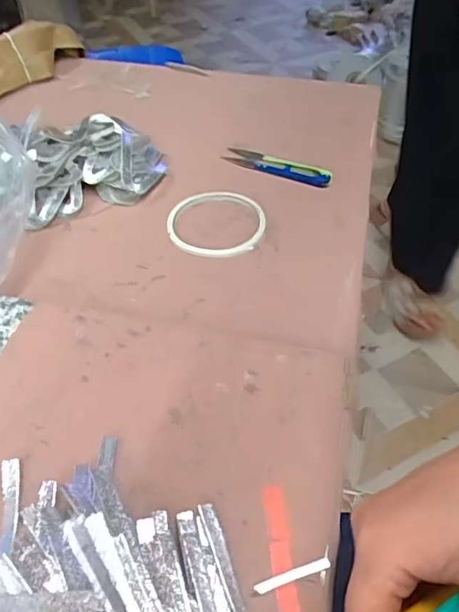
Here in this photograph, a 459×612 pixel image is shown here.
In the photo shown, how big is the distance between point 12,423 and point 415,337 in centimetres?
113.3

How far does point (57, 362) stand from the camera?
0.36 m

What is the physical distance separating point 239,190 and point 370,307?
93.9 cm

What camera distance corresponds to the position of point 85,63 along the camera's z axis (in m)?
0.70

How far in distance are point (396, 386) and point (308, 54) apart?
1.76 meters

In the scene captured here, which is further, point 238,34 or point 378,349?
point 238,34

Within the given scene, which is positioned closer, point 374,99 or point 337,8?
point 374,99

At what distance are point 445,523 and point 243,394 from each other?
14.9cm

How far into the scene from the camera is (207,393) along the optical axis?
0.34 m

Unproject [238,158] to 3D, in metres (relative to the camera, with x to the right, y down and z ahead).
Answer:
(0.010, -0.158, 0.571)

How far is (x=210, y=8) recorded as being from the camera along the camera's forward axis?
8.213 feet

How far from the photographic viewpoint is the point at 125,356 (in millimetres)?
362

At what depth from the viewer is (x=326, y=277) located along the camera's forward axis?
45.2 cm

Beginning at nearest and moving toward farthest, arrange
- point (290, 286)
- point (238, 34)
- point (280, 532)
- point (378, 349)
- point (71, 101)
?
point (280, 532) → point (290, 286) → point (71, 101) → point (378, 349) → point (238, 34)

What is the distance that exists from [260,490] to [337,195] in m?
0.32

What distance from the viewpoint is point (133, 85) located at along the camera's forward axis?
0.68m

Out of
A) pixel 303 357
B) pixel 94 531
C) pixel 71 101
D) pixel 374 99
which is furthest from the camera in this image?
pixel 71 101

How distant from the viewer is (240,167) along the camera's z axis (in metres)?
0.56

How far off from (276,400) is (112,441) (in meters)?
0.10

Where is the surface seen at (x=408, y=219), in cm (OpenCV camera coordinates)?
(52.1, -25.1, 155.5)

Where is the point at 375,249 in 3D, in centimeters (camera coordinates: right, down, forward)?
(42.7, -16.3, 155.6)

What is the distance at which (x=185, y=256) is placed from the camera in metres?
0.46

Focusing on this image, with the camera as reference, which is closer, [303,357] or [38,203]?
[303,357]
